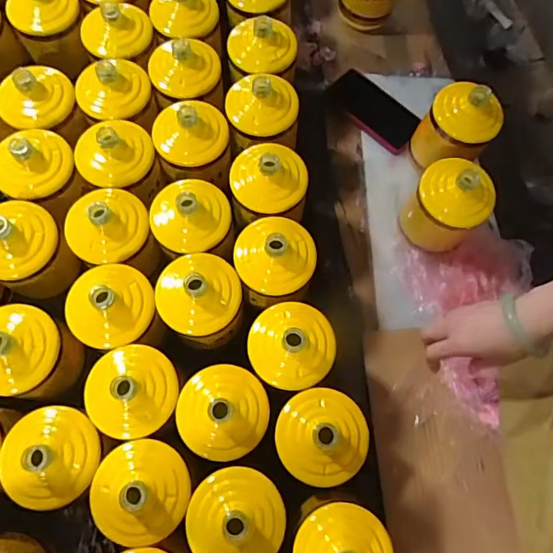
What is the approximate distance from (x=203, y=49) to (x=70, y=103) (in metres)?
0.192

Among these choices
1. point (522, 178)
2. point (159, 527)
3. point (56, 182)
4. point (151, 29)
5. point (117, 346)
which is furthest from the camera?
point (522, 178)

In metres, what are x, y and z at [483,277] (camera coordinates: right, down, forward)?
(0.297, 0.002, 0.665)

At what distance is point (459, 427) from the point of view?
2.040ft

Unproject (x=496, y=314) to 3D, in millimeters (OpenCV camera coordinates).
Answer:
(246, 43, 518)

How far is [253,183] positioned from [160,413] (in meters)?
0.293

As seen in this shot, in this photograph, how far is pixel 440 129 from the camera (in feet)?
2.117

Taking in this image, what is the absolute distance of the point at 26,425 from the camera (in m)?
0.472

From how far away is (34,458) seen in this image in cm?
44.7

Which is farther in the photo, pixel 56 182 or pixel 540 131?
pixel 540 131

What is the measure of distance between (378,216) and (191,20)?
395 mm

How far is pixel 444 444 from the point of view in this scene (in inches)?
23.97

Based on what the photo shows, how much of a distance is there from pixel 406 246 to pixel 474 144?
0.168 metres

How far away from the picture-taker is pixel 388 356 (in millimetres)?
651

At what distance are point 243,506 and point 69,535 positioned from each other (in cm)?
26.2

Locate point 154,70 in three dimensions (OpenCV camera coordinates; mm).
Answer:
(-168, -284, 638)

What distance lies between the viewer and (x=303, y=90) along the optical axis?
0.785 metres

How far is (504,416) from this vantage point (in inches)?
22.57

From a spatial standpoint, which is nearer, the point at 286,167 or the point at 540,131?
the point at 286,167

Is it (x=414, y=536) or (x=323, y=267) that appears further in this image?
(x=323, y=267)

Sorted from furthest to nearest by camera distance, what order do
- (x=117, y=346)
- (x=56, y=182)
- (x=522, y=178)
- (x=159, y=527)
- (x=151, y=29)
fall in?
(x=522, y=178) → (x=151, y=29) → (x=56, y=182) → (x=117, y=346) → (x=159, y=527)

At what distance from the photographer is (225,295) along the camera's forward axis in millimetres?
529

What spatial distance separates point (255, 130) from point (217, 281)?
0.219 meters
